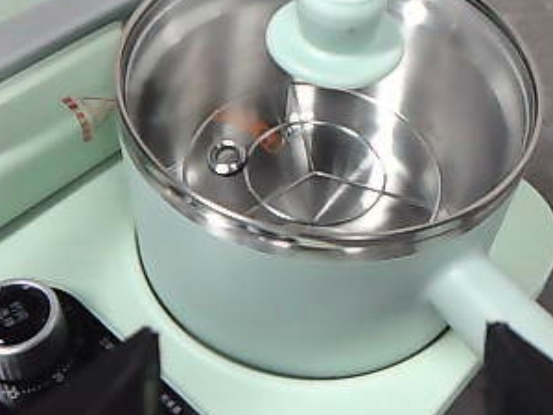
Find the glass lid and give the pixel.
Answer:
(325, 91)

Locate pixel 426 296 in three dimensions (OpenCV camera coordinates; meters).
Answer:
(0.053, 0.031, 0.291)

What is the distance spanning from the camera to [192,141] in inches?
13.00

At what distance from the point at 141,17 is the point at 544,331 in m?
0.185

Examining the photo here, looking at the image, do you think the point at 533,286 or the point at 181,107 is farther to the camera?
the point at 533,286

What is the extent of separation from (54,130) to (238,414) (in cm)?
14.2

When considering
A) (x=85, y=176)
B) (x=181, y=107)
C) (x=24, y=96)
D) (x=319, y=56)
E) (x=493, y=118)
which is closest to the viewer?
(x=319, y=56)

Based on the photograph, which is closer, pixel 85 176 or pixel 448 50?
pixel 448 50

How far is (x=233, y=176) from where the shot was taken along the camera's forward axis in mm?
332

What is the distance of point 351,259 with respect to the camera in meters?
0.263

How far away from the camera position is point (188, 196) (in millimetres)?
269

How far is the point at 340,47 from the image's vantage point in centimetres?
27.6

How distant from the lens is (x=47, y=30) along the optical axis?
339mm

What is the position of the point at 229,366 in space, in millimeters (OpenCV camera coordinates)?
(-18, 61, 329)

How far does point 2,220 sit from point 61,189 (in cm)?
3.0

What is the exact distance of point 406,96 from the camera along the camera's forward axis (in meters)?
0.342

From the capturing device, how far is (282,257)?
0.266 meters

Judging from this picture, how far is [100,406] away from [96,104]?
28.6cm
